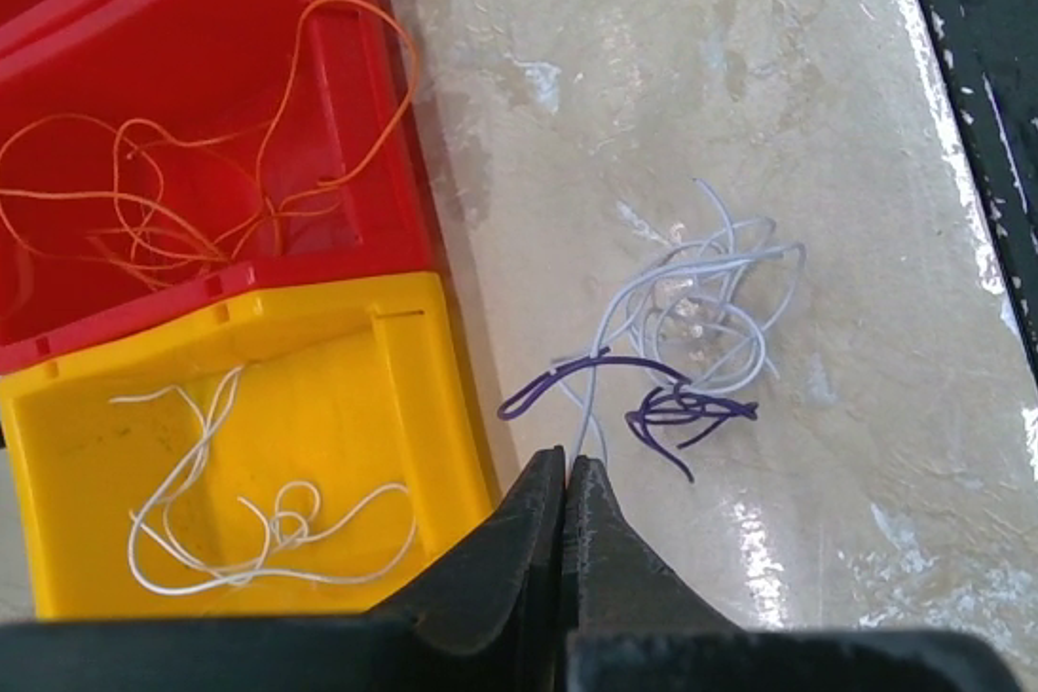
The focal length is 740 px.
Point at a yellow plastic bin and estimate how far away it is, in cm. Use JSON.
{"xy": [352, 406], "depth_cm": 33.1}
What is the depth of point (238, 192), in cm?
34.3
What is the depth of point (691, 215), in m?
0.283
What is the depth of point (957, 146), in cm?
25.3
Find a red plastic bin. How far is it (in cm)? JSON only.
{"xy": [186, 52], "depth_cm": 29.3}
